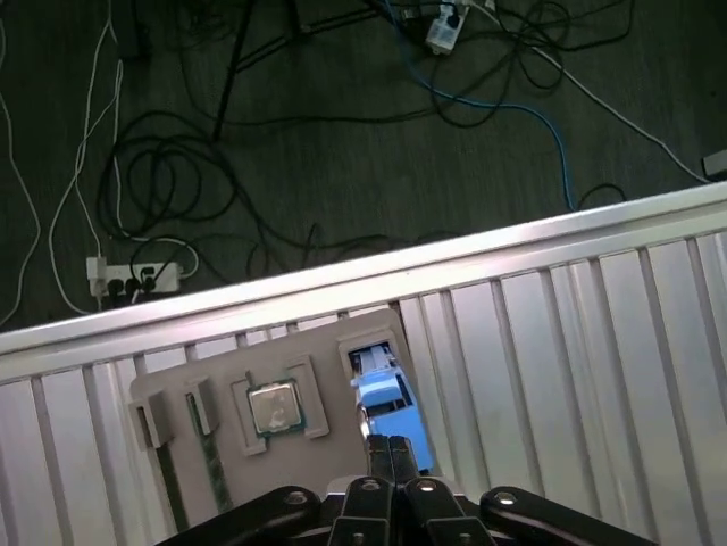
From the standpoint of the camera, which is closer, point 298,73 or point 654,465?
point 654,465

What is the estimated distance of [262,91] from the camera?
1192mm

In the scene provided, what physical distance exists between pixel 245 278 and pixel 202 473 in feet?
2.89

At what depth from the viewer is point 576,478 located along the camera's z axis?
1.130 feet

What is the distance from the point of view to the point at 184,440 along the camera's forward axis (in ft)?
1.09

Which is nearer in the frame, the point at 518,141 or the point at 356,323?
the point at 356,323

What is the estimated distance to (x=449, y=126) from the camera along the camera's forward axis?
1.20 metres

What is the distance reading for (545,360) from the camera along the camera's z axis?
0.35 metres

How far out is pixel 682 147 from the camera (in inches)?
47.61

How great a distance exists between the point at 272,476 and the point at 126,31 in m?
1.30

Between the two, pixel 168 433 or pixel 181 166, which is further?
pixel 181 166

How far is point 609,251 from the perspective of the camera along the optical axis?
1.142 feet

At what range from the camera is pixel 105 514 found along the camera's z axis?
1.108 ft

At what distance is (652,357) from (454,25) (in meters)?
1.11

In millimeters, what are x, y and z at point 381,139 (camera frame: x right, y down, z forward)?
(47, -371, 1195)

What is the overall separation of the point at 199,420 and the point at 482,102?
1.14 metres

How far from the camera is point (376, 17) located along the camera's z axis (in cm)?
120.1

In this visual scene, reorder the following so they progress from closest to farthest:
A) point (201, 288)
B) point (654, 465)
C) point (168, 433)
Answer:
point (168, 433)
point (654, 465)
point (201, 288)

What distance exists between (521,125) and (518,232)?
98.2cm

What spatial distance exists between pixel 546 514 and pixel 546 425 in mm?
272

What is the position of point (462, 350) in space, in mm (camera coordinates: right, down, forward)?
(76, 55, 346)

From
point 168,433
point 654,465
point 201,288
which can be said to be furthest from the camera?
point 201,288

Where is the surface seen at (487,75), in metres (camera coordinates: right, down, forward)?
(0.334, -0.547, 1.201)
